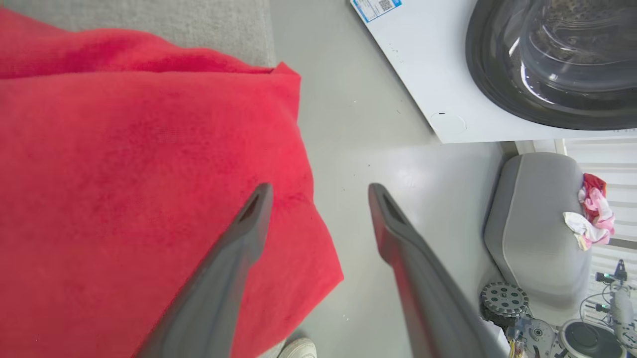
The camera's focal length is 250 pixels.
| the point at (411, 259) depth (from camera) | 71mm |
| the point at (457, 326) distance to camera | 55mm |
| the point at (411, 259) / the point at (399, 219) distance | 16mm |
| the point at (383, 207) depth value | 89mm |
| the point at (399, 219) camera range | 84mm |
| estimated 3D distance, the point at (383, 207) to the point at (457, 326) | 42mm |
